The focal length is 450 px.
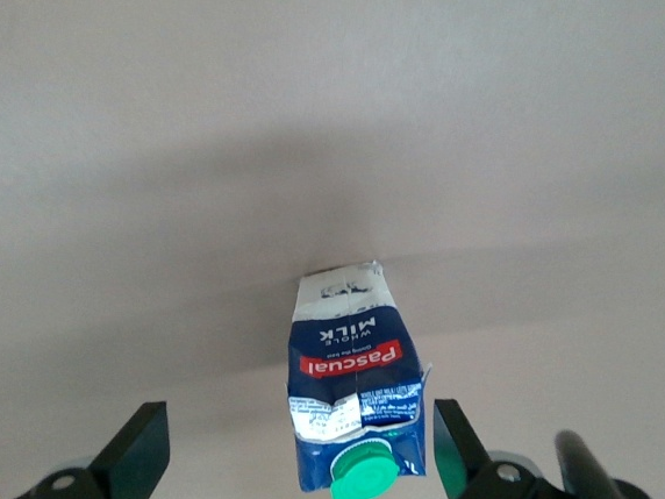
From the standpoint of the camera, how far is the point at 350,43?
1.142 feet

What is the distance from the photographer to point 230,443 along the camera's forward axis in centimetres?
46.4

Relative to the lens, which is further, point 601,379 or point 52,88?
point 601,379

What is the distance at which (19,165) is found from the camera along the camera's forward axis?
1.247ft

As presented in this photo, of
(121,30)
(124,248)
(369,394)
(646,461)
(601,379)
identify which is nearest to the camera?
(369,394)

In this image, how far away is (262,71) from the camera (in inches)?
13.99

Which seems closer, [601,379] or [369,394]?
[369,394]

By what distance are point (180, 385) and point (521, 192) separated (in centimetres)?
36.6

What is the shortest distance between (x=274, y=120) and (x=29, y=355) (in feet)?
1.09

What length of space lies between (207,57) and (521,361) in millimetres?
389

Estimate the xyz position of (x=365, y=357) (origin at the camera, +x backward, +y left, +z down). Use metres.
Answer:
(-0.241, -0.018, 0.058)

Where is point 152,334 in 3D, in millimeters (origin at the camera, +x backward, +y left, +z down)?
(-427, 171, 81)

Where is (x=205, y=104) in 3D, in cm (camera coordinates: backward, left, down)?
(-36.3, 10.4, -11.8)

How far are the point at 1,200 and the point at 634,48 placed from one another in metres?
0.54

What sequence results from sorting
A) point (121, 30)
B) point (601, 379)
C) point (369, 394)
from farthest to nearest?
point (601, 379) → point (121, 30) → point (369, 394)

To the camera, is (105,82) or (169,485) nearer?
(105,82)

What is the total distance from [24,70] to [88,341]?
0.803ft

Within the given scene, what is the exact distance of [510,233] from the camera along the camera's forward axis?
39.3 centimetres

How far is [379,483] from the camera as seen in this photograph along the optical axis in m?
0.22

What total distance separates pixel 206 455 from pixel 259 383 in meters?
0.11

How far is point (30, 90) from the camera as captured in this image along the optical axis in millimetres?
361

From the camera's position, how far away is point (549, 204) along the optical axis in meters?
0.39

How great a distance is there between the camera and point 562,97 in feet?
1.17
